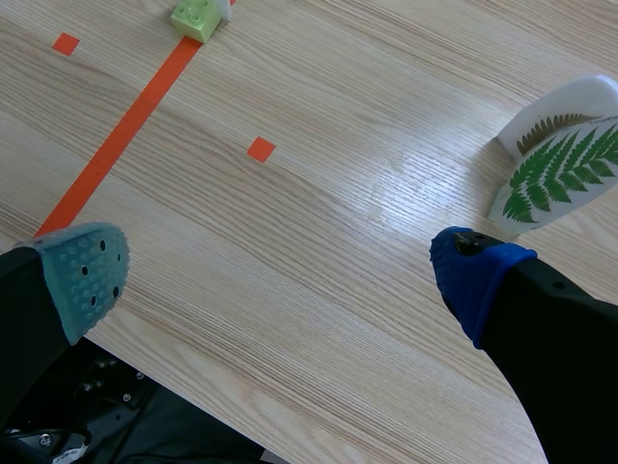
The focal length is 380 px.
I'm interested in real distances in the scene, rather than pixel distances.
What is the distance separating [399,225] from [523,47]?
228mm

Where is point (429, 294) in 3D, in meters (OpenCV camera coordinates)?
(0.096, 0.054, 0.317)

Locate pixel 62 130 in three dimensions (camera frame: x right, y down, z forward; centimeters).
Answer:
(-23.2, -9.1, 34.3)

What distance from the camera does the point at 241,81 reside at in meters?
0.358

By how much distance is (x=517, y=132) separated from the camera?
32.4cm

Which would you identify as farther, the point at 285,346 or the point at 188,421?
the point at 188,421

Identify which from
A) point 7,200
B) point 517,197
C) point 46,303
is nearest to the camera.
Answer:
point 46,303

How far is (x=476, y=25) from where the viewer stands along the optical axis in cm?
37.8

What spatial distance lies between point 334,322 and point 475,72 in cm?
27.5

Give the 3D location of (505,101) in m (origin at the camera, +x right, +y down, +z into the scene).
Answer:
(0.183, -0.123, 0.360)

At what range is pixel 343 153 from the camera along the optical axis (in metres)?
0.344

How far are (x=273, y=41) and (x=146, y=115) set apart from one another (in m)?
0.142

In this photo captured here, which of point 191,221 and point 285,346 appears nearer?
point 285,346

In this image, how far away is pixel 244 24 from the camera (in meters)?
0.373

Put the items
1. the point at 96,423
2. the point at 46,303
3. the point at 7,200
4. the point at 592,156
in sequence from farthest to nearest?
the point at 96,423, the point at 7,200, the point at 592,156, the point at 46,303

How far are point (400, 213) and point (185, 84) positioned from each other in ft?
0.767

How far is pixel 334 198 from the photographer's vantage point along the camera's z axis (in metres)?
0.334

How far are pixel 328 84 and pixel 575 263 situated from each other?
274 mm

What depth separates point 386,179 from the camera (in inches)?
13.37

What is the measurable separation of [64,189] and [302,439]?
29.3 cm

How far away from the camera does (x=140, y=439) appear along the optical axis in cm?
48.3

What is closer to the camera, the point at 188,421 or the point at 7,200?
the point at 7,200

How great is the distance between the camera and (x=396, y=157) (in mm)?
344
